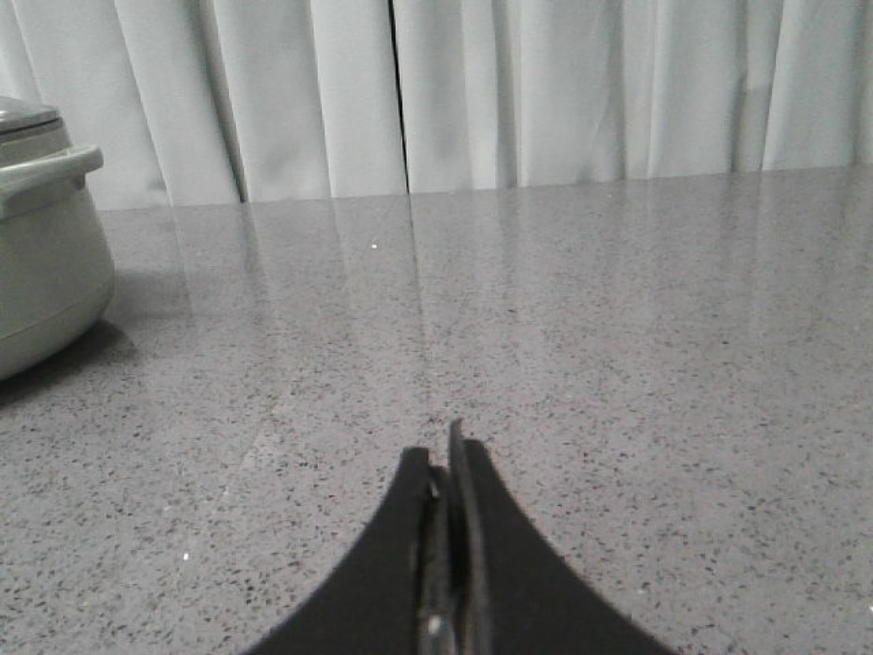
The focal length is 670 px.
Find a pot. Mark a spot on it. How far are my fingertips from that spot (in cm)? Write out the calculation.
Where the fingertips would meet: at (449, 496), depth ≈ 11.7 cm
Pot: at (41, 261), depth ≈ 37.6 cm
Forward = object depth − fingertip depth = 37.6 − 11.7 = 25.9 cm
Right of the fingertips ≈ -21.9 cm
Down from the fingertips ≈ -6.0 cm
Total distance = √(forward² + right² + down²) = √(25.9² + (-21.9)² + (-6.0)²) = 34.4 cm
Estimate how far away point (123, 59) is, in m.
0.73
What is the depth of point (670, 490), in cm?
25.8
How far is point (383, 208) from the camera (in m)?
0.71
